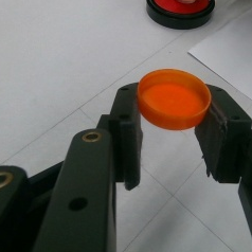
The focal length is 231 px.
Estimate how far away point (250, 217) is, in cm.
7.7
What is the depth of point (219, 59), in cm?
20.3
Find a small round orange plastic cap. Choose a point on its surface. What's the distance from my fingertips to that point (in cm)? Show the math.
Where the fingertips would meet: pixel (163, 115), depth ≈ 10.8 cm
Small round orange plastic cap: pixel (173, 101), depth ≈ 10.4 cm
Forward = object depth − fingertip depth = 10.4 − 10.8 = -0.4 cm
Right of the fingertips ≈ 0.4 cm
Down from the fingertips ≈ -0.6 cm
Straight-line distance = √(forward² + right² + down²) = √((-0.4)² + 0.4² + (-0.6)²) = 0.8 cm
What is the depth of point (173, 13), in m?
0.215
